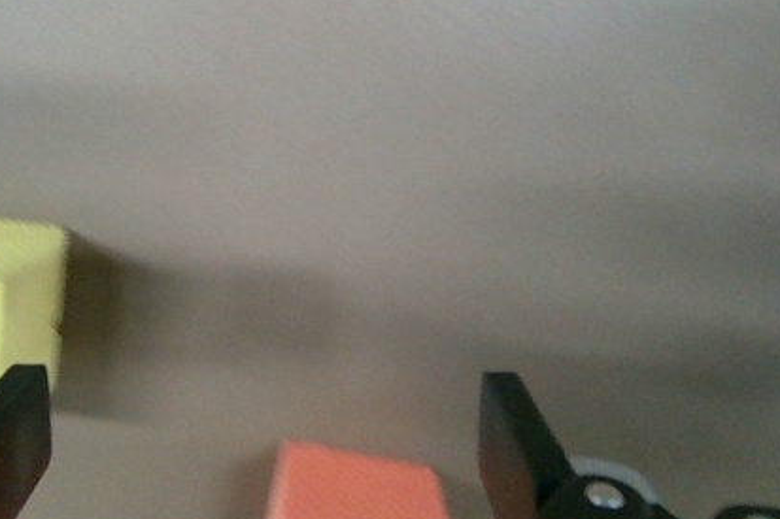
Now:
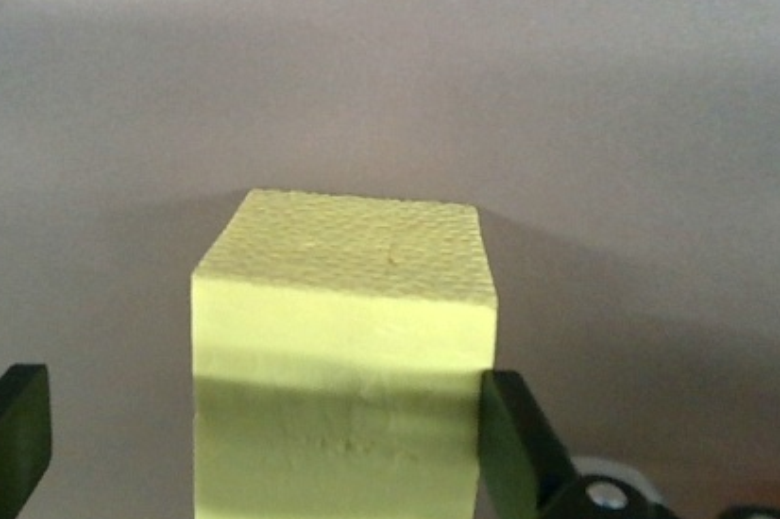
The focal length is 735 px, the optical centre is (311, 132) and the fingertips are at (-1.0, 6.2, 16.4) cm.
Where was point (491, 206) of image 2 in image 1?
[82, 231]
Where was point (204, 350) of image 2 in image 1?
out of view
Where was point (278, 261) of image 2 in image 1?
out of view
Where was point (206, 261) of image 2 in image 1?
out of view
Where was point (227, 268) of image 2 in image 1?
out of view
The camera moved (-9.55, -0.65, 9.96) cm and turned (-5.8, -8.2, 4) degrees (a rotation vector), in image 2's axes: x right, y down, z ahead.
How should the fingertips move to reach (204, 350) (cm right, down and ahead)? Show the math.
Match in image 1: out of view, so can't triangulate
Depth by eye ~ 14.5 cm
Right of the camera = (x - centre x) * depth / focal length = (204 - 311) * 14.5 / 735 = -2.1 cm
Down from the camera = (y - centre y) * depth / focal length = (350 - 132) * 14.5 / 735 = 4.3 cm
Offset = (right, down, depth) - fingertips = (-2.1, 4.3, 14.5) - (-1.0, 6.2, 16.4) = (-1.1, -1.9, -1.9) cm
Between the fingers? no
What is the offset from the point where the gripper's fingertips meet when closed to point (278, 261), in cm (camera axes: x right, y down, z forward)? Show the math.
Match in image 1: out of view, so can't triangulate
Depth by eye ~ 15.1 cm
Right of the camera = (x - centre x) * depth / focal length = (278 - 311) * 15.1 / 735 = -0.7 cm
Down from the camera = (y - centre y) * depth / focal length = (261 - 132) * 15.1 / 735 = 2.7 cm
Offset = (right, down, depth) - fingertips = (-0.7, 2.7, 15.1) - (-1.0, 6.2, 16.4) = (0.3, -3.5, -1.3) cm
Between the fingers? no
